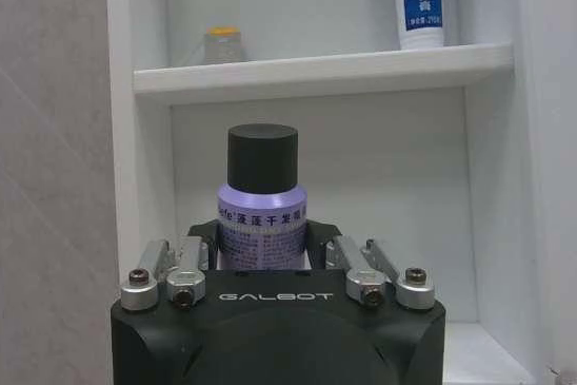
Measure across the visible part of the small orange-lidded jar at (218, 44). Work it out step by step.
Real span: about 3.4 cm
Endpoints: (202, 46), (242, 43)
Span in the image = sqrt((242 - 202)^2 + (46 - 43)^2) = 40 px
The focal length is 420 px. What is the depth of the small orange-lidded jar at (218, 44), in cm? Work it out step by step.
Distance from the camera = focal length * real span / span in the image = 420 * 3.4 / 40 = 35.7 cm
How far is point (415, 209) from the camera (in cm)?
37.0
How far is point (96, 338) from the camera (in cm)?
41.7
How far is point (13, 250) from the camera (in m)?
0.43
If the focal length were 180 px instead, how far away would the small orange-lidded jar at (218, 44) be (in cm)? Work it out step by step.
Distance from the camera = focal length * real span / span in the image = 180 * 3.4 / 40 = 15.3 cm
